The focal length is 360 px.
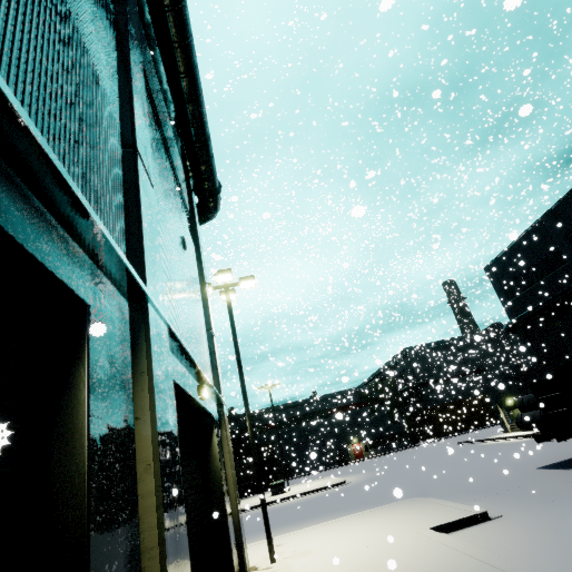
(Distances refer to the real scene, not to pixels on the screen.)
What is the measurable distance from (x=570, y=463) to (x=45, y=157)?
21041mm

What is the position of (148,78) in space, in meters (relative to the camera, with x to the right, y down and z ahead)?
(-3.67, -5.54, 9.83)

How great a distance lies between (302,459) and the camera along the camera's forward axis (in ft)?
181

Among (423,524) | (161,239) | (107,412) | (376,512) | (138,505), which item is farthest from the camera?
(376,512)

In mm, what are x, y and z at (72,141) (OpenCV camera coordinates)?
(-2035, -1370, 3506)

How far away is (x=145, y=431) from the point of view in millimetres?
3625

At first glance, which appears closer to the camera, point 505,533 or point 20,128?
point 20,128

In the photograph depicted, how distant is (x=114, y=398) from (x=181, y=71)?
402 inches

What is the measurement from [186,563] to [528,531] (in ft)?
30.7

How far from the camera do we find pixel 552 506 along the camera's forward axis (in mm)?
10118

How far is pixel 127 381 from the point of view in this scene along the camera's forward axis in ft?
12.2

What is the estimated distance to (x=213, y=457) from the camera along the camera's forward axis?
9.74 metres

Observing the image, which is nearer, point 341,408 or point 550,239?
point 550,239

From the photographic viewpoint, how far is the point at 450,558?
760 cm

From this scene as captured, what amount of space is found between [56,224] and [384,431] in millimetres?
62427

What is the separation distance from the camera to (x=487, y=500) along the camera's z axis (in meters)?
12.7

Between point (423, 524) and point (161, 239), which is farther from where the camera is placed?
point (423, 524)

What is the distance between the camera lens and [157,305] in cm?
455

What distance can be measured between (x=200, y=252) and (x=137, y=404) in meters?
10.7

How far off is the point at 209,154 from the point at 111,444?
40.0 ft

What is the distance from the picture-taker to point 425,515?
1165cm

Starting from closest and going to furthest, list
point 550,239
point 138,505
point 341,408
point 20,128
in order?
point 20,128
point 138,505
point 550,239
point 341,408

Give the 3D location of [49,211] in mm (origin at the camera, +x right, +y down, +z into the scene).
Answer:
(-1775, -551, 2741)
